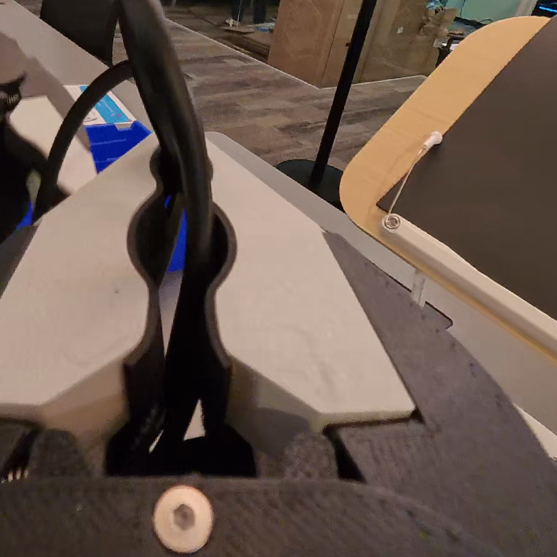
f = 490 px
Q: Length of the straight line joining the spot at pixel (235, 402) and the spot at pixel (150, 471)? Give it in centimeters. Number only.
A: 6.8
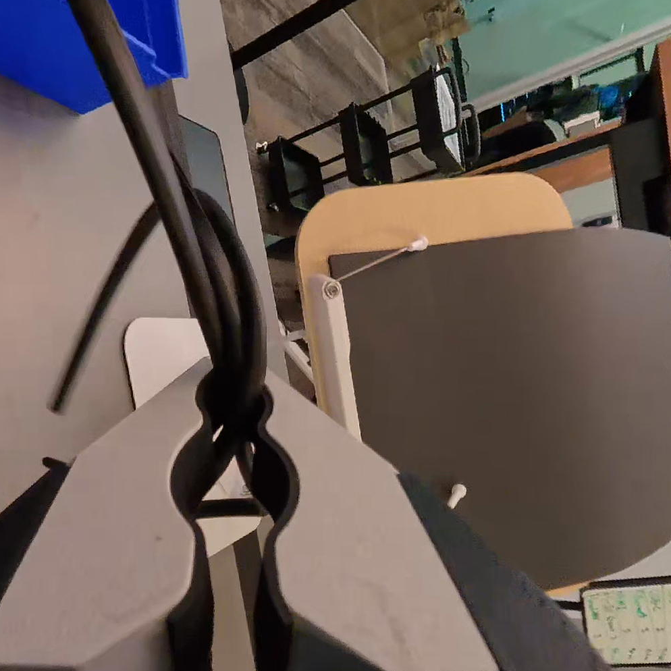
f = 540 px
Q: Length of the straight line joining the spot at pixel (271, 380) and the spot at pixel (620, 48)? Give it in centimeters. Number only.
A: 423.7
